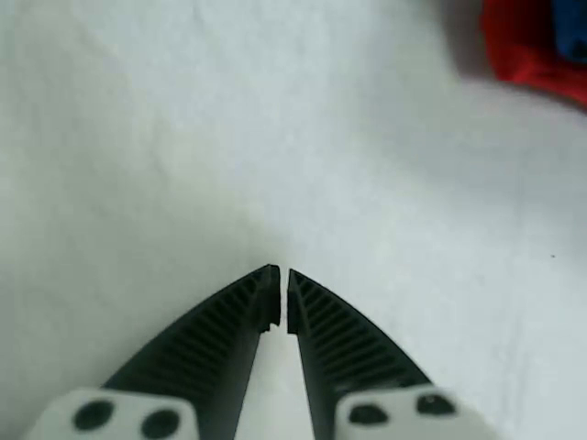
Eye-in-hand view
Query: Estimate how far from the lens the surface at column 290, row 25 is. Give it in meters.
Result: 0.146 m.
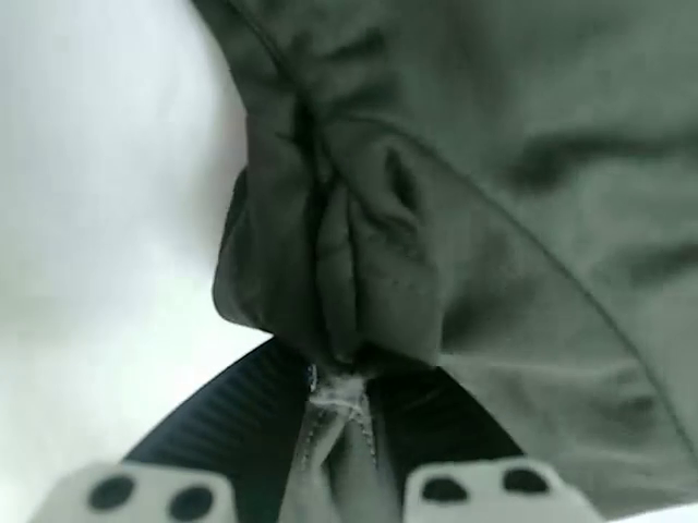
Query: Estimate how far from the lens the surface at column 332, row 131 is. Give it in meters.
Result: 0.110 m.
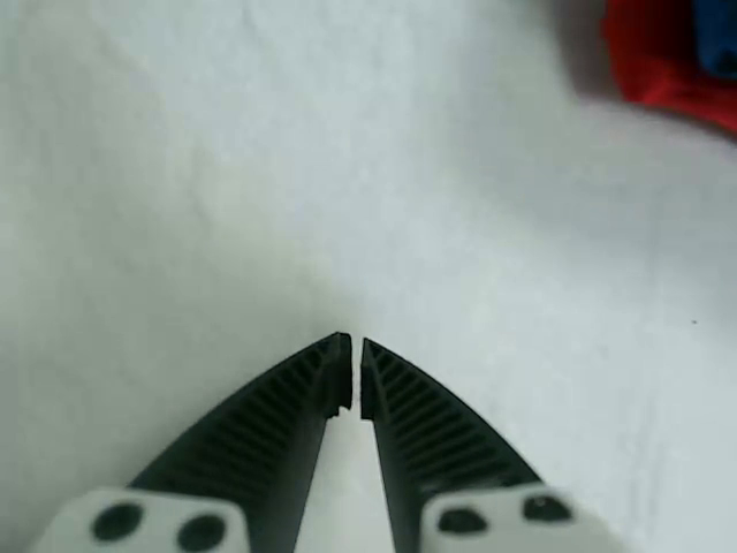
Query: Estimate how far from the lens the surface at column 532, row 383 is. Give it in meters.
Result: 0.140 m.
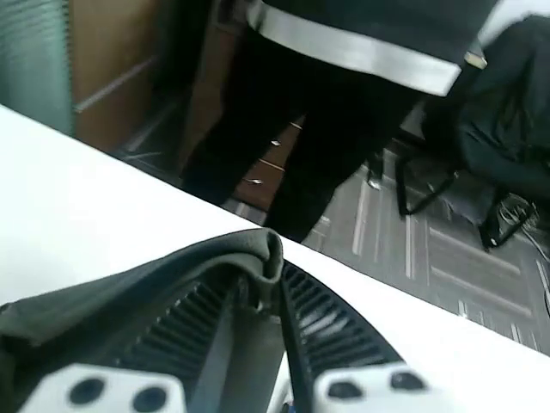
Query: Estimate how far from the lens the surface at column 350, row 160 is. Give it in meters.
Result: 0.892 m.
